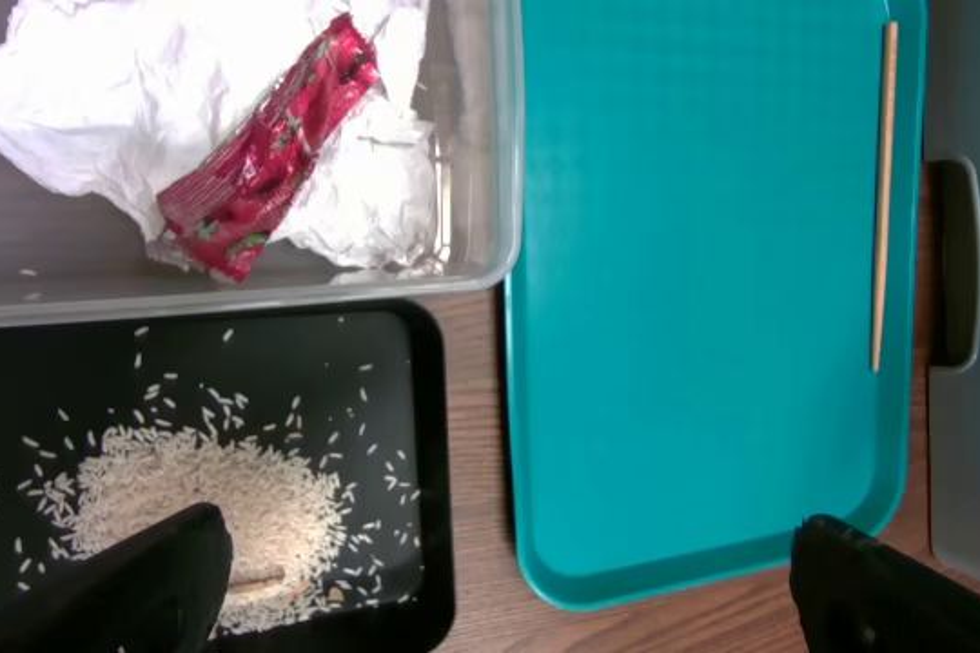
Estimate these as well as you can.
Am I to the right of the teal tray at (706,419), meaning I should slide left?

No.

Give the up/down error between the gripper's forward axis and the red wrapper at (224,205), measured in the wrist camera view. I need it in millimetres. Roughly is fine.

up 12

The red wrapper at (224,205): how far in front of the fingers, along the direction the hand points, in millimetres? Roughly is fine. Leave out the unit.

165

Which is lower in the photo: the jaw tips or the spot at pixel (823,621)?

The spot at pixel (823,621).

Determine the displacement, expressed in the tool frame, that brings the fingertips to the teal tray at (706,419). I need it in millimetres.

right 128, down 154 and forward 253

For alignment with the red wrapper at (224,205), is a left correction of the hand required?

Yes.

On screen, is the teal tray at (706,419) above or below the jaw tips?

Above.

